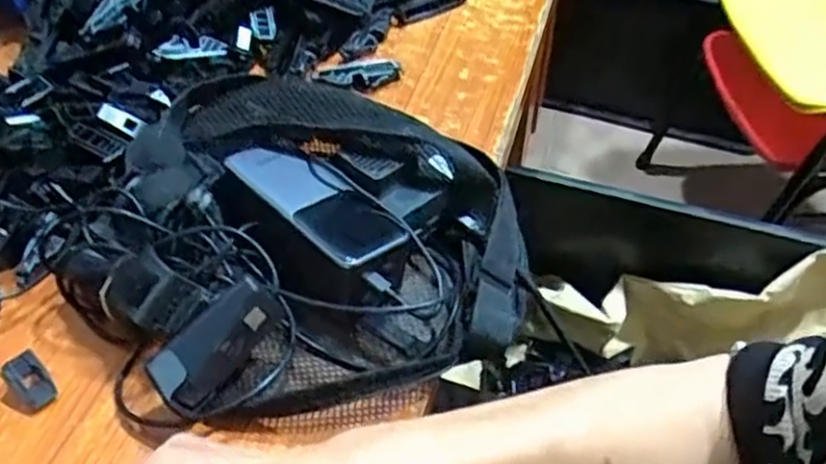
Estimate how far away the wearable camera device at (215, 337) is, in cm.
38.1
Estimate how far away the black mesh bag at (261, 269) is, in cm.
44.5
